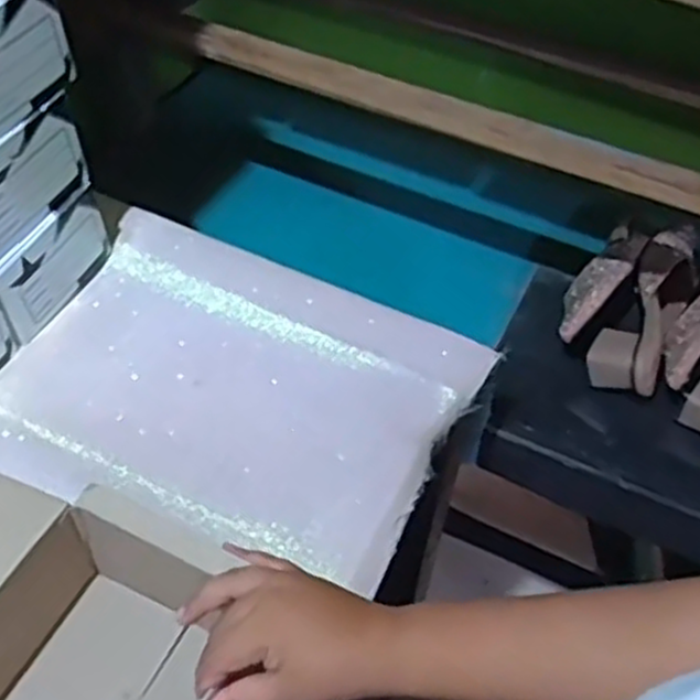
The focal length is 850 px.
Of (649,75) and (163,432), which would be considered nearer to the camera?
(163,432)

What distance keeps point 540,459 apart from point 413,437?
0.203 metres

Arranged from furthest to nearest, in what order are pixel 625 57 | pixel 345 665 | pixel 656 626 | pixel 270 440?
pixel 625 57 > pixel 270 440 > pixel 345 665 > pixel 656 626

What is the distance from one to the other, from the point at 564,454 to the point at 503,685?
16.20 inches

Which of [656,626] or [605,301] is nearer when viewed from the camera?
[656,626]

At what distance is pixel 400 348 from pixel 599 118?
0.514 m

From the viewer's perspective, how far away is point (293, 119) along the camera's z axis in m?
1.155

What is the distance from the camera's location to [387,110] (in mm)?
790

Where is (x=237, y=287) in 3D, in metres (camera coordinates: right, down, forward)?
(-0.102, -0.058, 0.780)

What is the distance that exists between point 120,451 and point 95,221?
20.7 centimetres

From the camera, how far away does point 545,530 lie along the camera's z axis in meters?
1.221

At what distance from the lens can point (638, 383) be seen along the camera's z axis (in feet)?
2.739

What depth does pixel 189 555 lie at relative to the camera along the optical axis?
0.522 metres

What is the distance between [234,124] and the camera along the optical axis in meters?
1.145

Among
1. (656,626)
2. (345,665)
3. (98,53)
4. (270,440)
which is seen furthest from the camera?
(98,53)

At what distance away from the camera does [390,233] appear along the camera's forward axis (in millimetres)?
1034

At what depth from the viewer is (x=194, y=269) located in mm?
786

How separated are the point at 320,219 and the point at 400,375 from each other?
39.5 centimetres

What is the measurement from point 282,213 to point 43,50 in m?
0.480

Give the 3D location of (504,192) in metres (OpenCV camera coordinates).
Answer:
(0.197, -0.202, 1.075)

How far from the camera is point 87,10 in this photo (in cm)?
100.8

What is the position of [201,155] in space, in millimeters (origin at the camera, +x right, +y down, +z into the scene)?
(-197, -259, 1132)

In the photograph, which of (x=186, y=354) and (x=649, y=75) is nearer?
(x=186, y=354)
